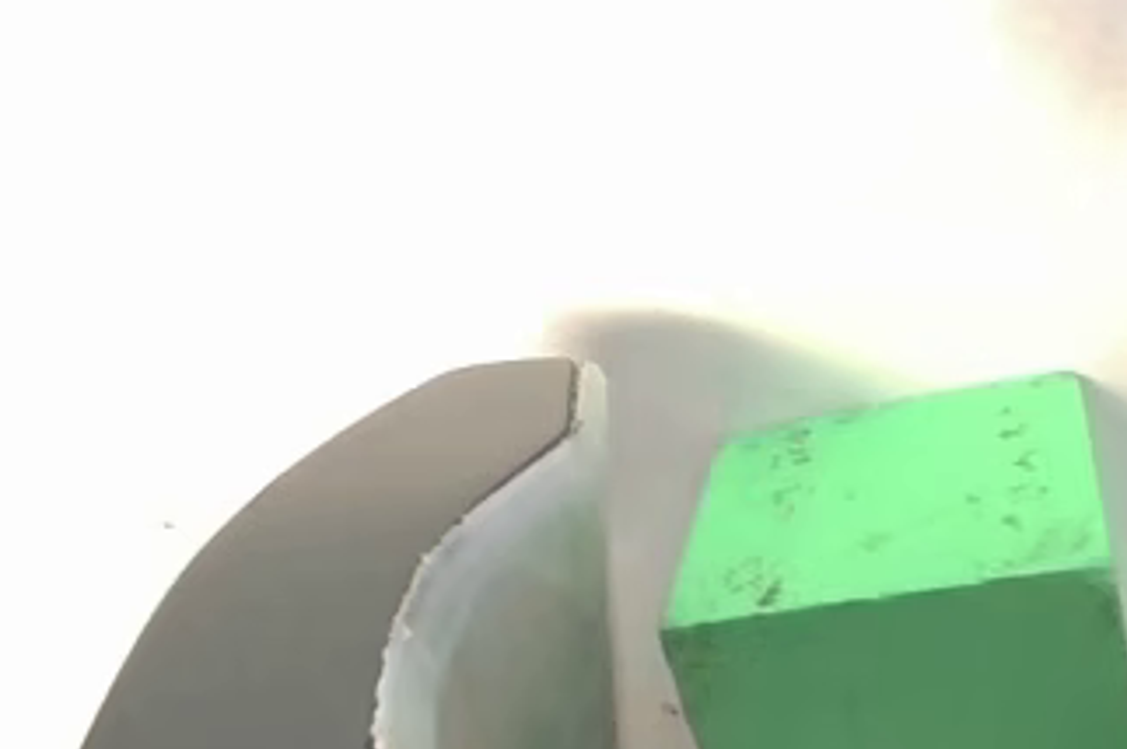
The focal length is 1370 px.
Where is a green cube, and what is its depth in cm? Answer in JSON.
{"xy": [925, 659], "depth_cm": 11.8}
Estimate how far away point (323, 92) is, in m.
0.150
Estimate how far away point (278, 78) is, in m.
0.150
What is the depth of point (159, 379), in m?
0.174
